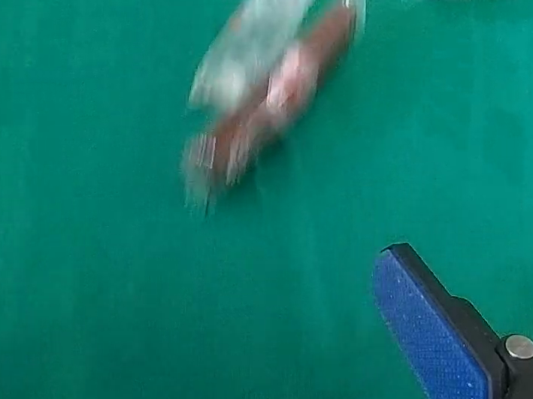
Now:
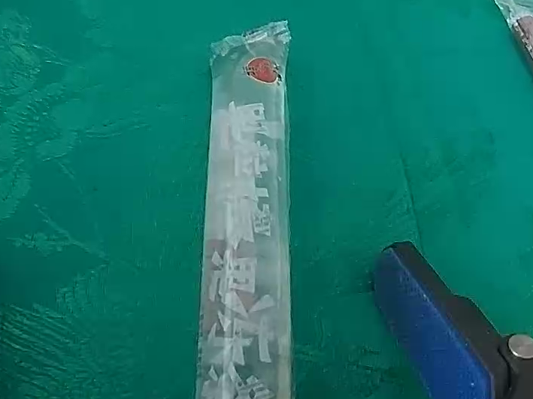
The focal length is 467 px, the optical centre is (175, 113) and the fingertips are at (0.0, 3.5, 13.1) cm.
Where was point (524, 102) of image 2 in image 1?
[471, 218]
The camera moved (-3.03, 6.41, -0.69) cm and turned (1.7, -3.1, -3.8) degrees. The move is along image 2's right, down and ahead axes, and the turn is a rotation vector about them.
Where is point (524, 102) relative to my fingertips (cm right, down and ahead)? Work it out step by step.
Match in image 1: (471, 218)
Lens distortion: too large to triangulate
Depth ≈ 14.3 cm
Right of the camera ≈ 13.5 cm
Down from the camera ≈ -0.4 cm
Offset = (right, down, depth) - fingertips = (13.5, -0.4, 14.3) - (0.0, 3.5, 13.1) = (13.5, -3.9, 1.2) cm
If I closed now, would that point be between the fingertips? no
